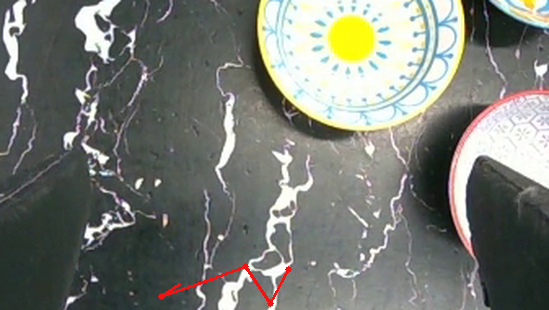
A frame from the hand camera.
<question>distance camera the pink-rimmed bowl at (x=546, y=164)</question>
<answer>The camera is 39.4 centimeters from the pink-rimmed bowl at (x=546, y=164).</answer>
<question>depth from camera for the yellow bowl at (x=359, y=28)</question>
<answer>Approximately 41.9 centimeters.</answer>
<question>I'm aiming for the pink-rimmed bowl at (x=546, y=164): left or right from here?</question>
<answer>right</answer>
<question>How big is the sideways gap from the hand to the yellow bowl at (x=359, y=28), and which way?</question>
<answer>Best guess: 5.0 centimeters right.</answer>
